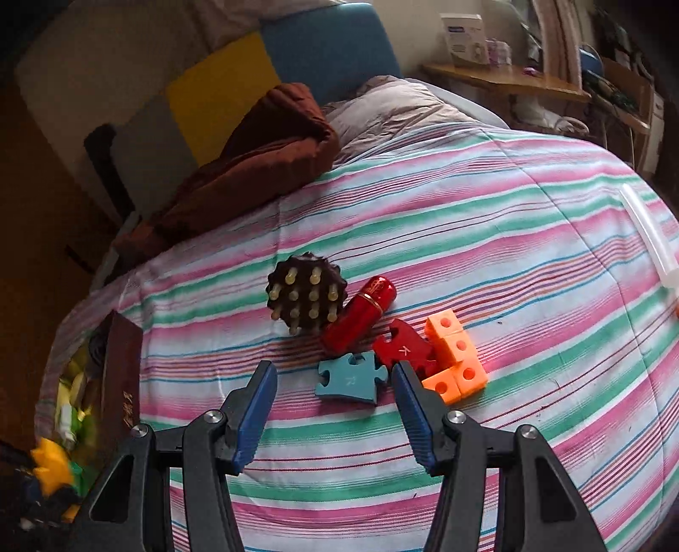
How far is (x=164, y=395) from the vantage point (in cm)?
21.7

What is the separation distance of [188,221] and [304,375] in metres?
0.32

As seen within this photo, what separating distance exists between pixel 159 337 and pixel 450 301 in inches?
12.52

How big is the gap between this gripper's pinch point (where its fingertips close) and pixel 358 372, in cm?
4.9

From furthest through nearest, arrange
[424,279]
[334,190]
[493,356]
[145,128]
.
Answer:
[145,128]
[334,190]
[424,279]
[493,356]

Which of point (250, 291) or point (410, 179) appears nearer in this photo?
point (250, 291)

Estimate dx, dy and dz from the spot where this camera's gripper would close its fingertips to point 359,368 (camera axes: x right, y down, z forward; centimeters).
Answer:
(1.7, 1.3, 4.5)

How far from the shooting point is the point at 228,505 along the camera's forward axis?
0.146 ft

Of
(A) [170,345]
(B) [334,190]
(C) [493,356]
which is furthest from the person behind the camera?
(B) [334,190]

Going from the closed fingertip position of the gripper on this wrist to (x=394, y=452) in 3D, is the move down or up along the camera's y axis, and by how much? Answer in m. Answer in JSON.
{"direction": "down", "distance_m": 0.064}

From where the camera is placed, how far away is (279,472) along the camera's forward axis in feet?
0.51

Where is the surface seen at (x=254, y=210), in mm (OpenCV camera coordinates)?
(-115, -124, 352)

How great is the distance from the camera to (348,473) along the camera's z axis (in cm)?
14.4

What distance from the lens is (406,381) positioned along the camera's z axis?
99mm

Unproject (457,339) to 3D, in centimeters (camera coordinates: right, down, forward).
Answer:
(8.1, 2.8, 15.7)

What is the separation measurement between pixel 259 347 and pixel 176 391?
0.11 meters

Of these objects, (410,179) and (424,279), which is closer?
(424,279)

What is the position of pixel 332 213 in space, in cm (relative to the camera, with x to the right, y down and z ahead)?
(-0.1, -9.7, 29.5)

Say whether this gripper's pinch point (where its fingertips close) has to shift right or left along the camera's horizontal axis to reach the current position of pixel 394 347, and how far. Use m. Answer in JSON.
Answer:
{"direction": "right", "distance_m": 0.041}

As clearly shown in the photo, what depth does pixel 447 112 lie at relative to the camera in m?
0.36

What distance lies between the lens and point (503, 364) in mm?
151

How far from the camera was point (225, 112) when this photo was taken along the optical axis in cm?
63.3

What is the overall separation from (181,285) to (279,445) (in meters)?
0.26

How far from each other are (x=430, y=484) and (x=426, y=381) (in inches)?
2.74

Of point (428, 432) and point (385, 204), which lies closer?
point (428, 432)

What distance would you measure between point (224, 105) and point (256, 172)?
597 mm

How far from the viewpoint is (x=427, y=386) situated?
0.15 metres
